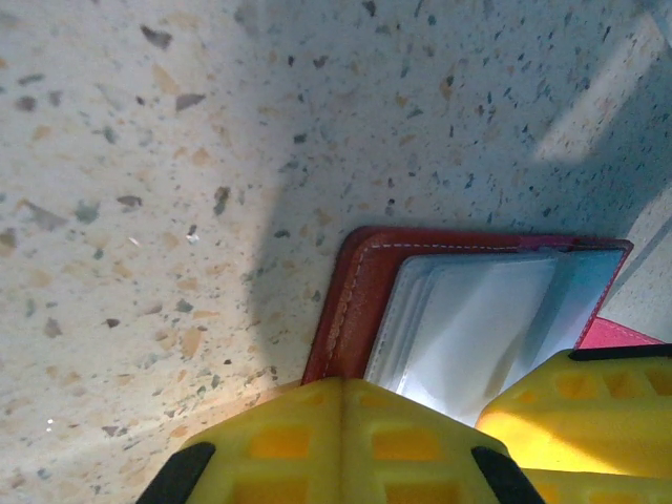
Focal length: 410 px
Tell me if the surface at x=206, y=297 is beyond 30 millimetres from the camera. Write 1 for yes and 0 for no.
1
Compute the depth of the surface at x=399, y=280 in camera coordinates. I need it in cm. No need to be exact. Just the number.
9
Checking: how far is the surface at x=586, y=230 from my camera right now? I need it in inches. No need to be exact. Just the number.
6
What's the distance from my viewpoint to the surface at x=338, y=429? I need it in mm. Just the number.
67
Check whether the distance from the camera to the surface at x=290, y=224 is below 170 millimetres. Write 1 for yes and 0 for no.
1
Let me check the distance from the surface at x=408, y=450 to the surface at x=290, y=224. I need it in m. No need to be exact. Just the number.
0.04
